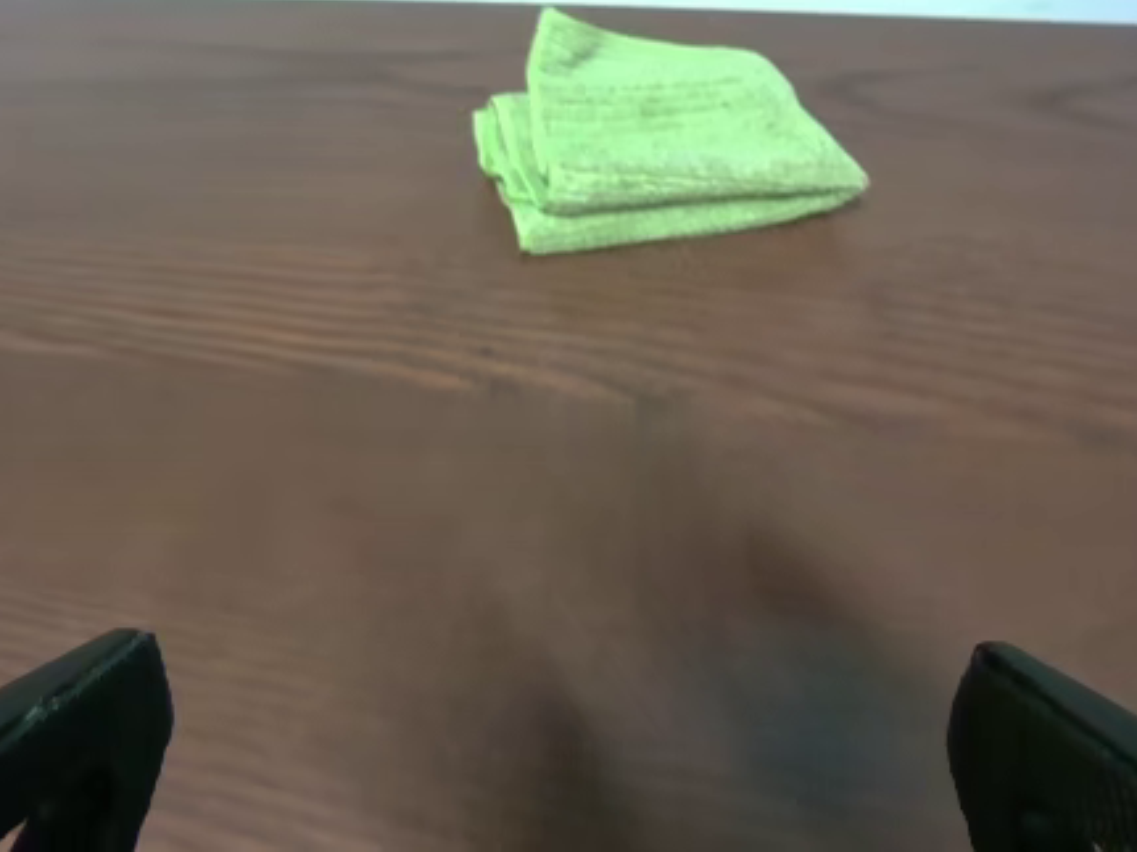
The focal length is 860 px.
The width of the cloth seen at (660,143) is six inches.
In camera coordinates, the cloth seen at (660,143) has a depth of fifteen inches.
